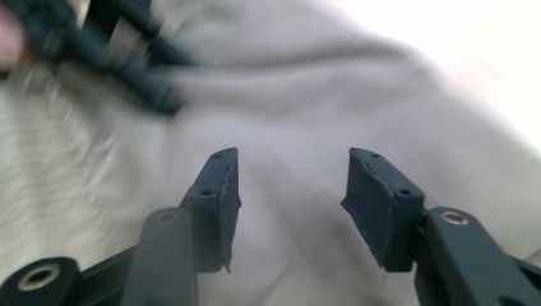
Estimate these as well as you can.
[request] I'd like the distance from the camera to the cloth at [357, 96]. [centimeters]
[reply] It's roughly 18.3 cm from the lens.
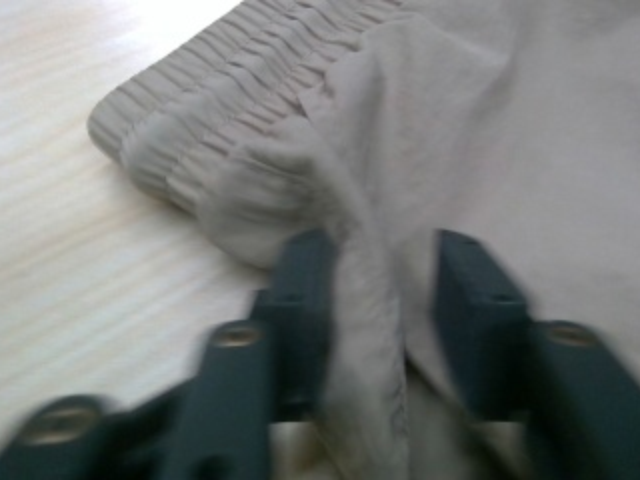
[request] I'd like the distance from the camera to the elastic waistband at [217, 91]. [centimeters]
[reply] It's roughly 12.9 cm from the lens.
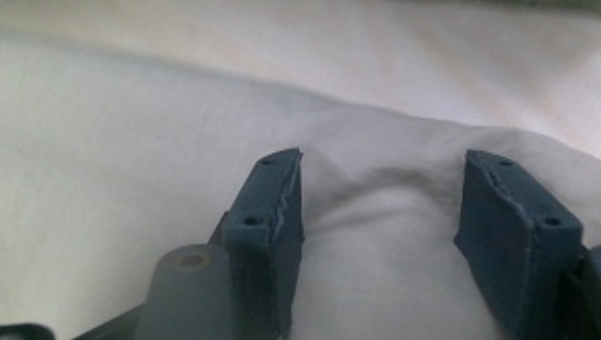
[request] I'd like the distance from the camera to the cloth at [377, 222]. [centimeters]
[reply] It's roughly 10.2 cm from the lens.
